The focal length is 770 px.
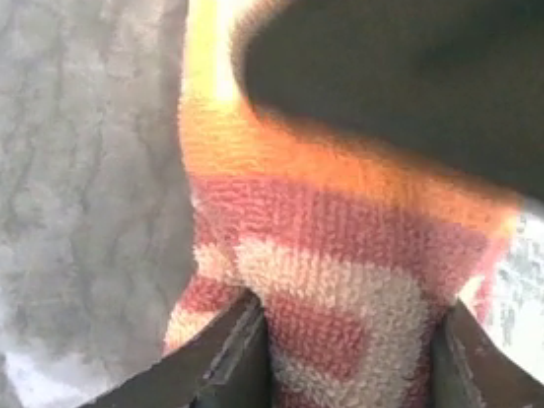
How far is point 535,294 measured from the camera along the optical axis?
0.682 ft

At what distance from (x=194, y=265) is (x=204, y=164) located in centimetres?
3.3

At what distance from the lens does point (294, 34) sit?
0.11m

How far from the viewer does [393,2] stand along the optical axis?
98 mm

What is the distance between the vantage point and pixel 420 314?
0.13 metres

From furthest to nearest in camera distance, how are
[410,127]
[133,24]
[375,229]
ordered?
1. [133,24]
2. [375,229]
3. [410,127]

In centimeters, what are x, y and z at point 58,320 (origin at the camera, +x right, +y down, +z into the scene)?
(-3.8, 2.1, 14.7)

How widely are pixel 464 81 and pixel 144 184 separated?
7.8 centimetres

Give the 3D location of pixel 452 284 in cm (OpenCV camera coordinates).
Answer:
(3.1, 1.4, 12.8)

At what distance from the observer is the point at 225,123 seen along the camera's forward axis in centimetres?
12.8

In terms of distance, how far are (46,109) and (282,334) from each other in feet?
0.19

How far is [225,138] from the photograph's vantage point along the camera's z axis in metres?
0.13

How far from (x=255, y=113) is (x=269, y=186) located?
0.046 ft

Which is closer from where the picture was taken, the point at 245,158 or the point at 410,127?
the point at 410,127

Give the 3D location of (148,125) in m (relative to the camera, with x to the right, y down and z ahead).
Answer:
(-0.023, -0.015, 0.150)

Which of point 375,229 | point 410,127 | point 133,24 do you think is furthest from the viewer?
point 133,24

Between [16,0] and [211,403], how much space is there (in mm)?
79

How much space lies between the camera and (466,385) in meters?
0.09

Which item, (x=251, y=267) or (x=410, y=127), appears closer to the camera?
(x=410, y=127)

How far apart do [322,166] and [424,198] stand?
0.02 meters

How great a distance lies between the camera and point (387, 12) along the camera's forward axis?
0.10 m

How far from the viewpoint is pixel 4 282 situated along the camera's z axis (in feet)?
0.47
